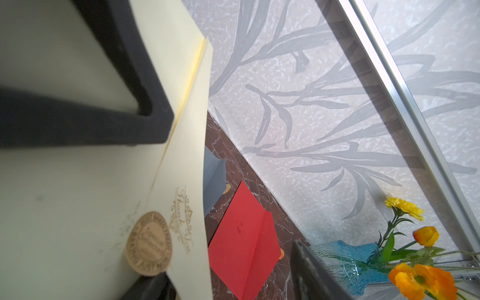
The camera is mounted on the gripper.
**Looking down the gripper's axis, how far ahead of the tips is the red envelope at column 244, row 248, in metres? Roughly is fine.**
Roughly 0.18 metres ahead of the tips.

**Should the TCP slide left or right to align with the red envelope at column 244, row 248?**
For the red envelope at column 244, row 248, it's right.

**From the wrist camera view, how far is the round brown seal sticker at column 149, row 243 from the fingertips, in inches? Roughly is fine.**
Around 2 inches to the round brown seal sticker at column 149, row 243.

